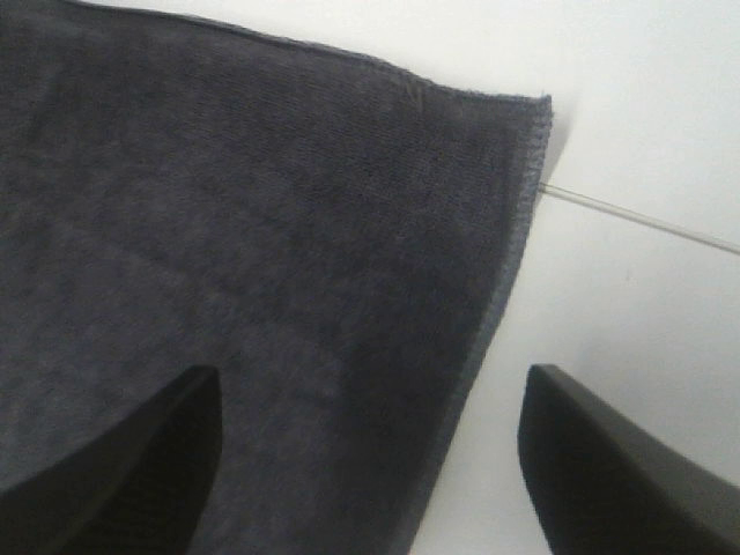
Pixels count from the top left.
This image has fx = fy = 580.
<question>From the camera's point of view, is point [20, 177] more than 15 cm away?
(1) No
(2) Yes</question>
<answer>2</answer>
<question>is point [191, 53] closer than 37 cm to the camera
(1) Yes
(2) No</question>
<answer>1</answer>
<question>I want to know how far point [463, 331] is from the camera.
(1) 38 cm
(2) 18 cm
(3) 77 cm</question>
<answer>2</answer>
